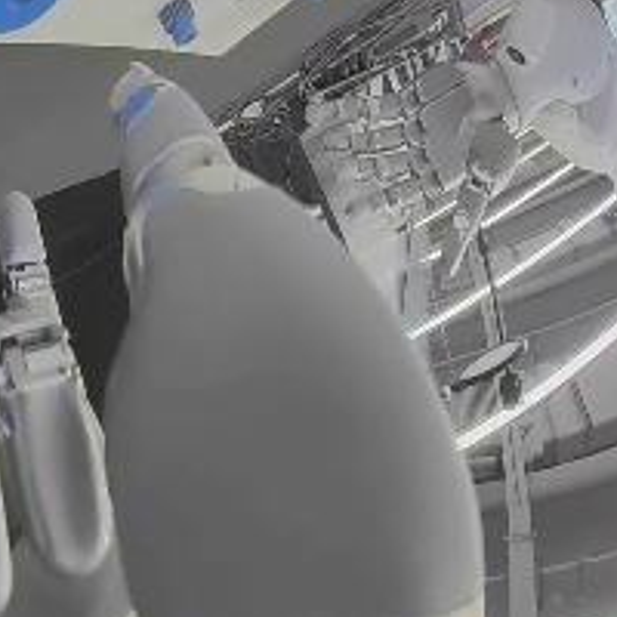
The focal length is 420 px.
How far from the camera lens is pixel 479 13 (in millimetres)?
900

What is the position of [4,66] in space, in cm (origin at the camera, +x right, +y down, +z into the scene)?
(-15.0, -10.3, 15.9)

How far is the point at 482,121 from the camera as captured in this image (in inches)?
14.07

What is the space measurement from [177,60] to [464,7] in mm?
851

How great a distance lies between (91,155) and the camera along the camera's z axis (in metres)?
0.432

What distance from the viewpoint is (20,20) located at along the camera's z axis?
0.107 m

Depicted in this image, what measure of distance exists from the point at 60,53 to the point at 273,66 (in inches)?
17.72

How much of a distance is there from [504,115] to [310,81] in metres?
0.511

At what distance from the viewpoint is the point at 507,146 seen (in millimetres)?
343

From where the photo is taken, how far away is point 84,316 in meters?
0.781

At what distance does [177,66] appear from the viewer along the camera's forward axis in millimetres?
332

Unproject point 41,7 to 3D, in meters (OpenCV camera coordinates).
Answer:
(-0.089, -0.088, 0.111)

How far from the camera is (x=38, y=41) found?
0.522ft

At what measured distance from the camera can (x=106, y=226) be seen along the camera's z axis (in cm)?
85.7

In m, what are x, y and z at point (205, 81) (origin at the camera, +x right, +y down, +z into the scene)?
(-0.109, -0.209, 0.442)
